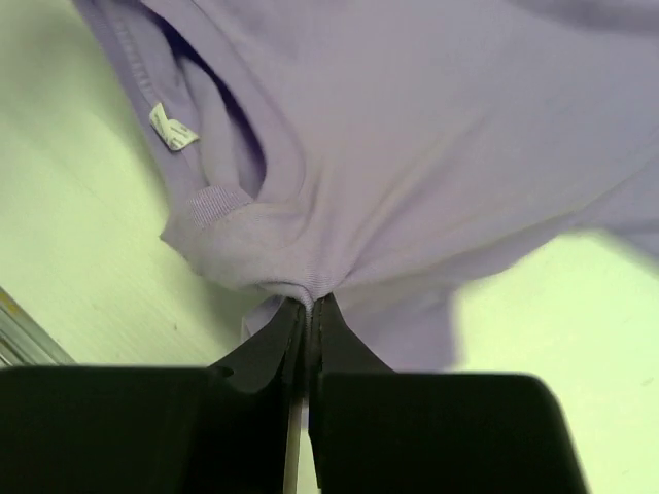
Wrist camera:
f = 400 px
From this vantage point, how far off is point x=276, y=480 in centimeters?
About 7.1 cm
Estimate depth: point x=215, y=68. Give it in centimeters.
About 23.9 cm
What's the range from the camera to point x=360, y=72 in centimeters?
About 29.4 cm
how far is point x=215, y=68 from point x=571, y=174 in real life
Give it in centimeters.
About 26.6 cm
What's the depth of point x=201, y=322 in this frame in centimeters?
About 30.1 cm
